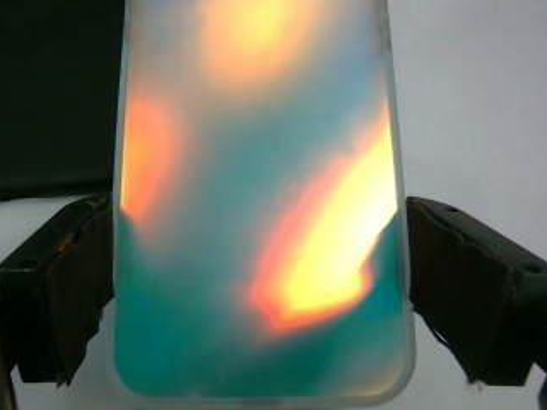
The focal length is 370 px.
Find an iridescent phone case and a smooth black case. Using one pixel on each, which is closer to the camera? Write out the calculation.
Iridescent phone case: at (260, 318), depth ≈ 8.1 cm
Smooth black case: at (12, 135), depth ≈ 12.3 cm
Depths: 8.1 < 12.3
Closer: iridescent phone case
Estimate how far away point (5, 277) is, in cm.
6.0
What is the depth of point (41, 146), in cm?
12.3
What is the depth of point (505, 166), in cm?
13.4
